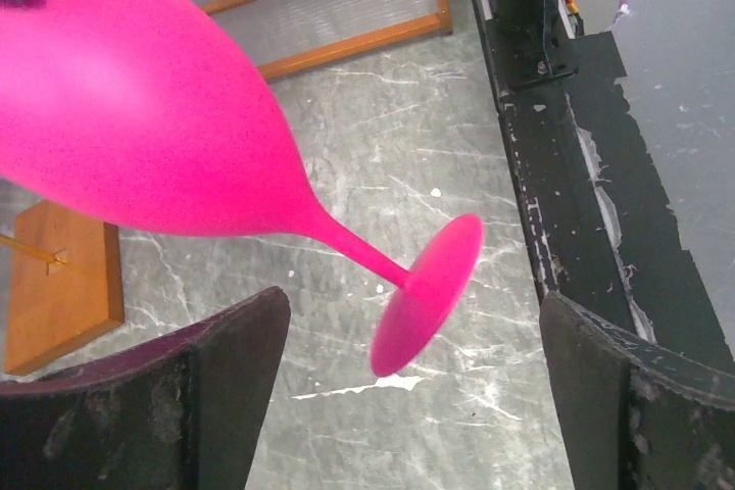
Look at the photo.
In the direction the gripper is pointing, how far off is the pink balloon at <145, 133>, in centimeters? roughly 1.8 centimeters
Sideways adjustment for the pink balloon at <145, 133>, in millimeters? 72 millimeters left
